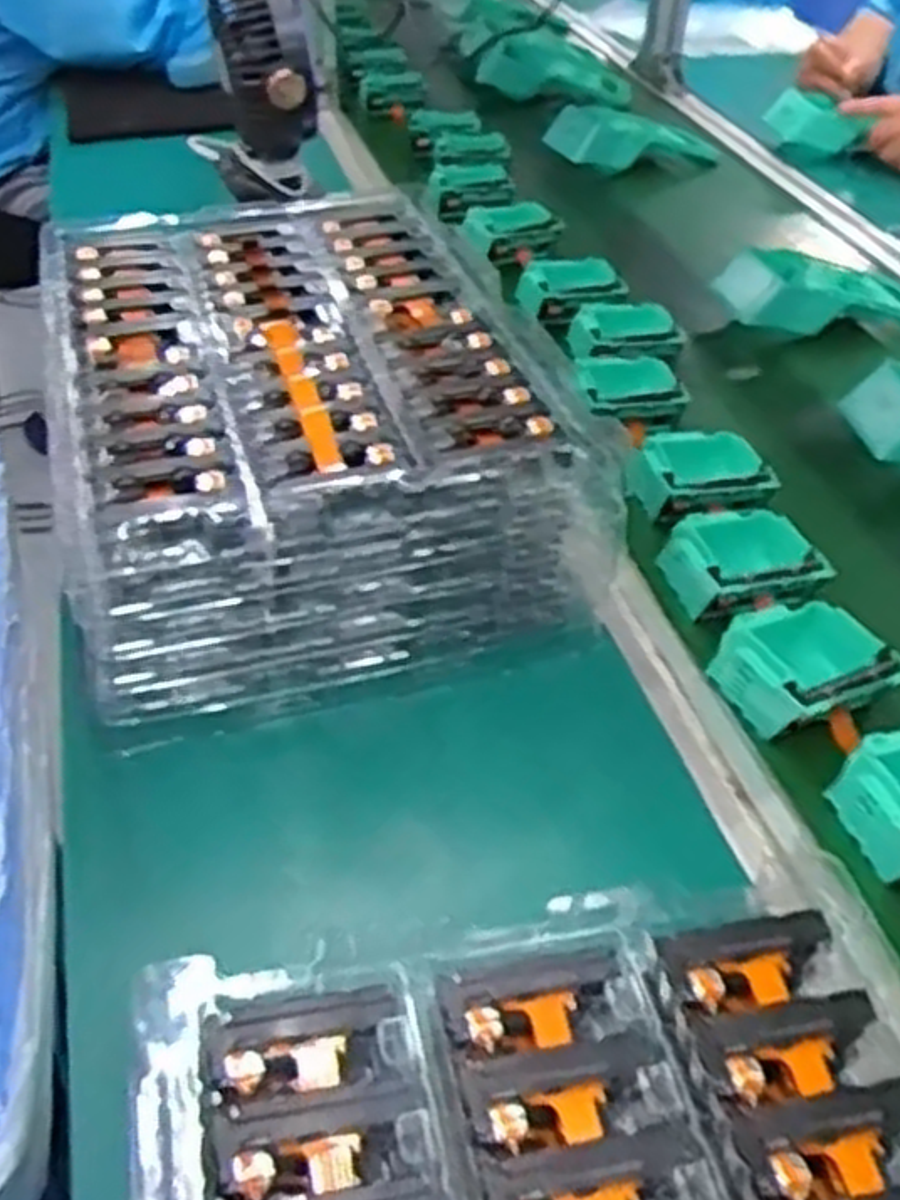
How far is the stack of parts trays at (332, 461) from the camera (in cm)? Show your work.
Endpoints: (50, 461), (613, 461)
True span: about 33.9 cm
Span in pixels = 613 - 50 = 563 px
Focal length: about 1190 px
Distance = focal length * true span / span in pixels = 1190 * 33.9 / 563 = 71.7 cm
